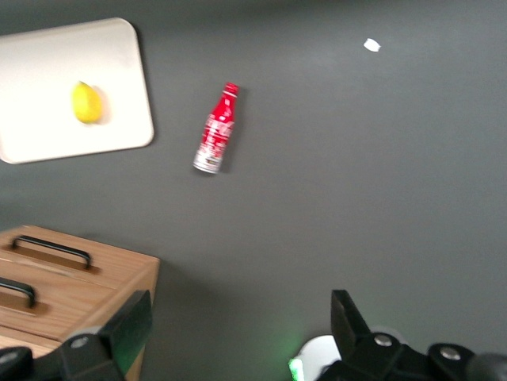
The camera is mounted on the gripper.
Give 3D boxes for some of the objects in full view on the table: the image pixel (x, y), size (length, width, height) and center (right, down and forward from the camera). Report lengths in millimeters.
1. red bottle: [219, 124], [185, 54, 48], [-71, -129, 642] mm

